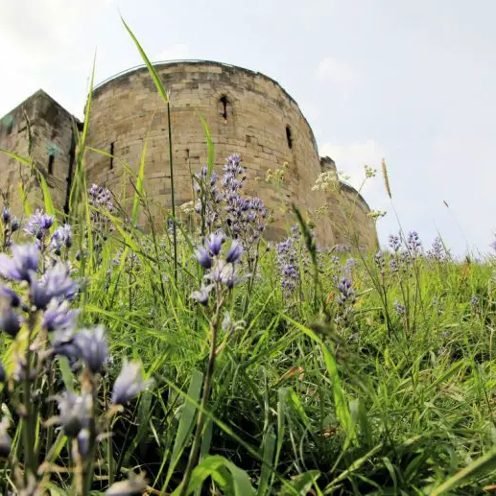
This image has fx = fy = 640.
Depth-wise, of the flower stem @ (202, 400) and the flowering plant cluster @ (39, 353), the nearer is the flowering plant cluster.
